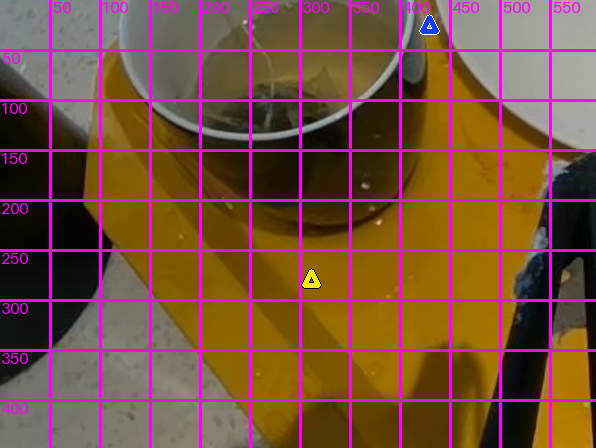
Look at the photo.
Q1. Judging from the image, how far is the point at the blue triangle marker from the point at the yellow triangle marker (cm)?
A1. ~12.3 cm

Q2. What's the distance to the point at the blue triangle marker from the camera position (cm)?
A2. ~38.9 cm

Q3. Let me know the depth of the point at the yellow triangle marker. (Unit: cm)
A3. ~35.6 cm

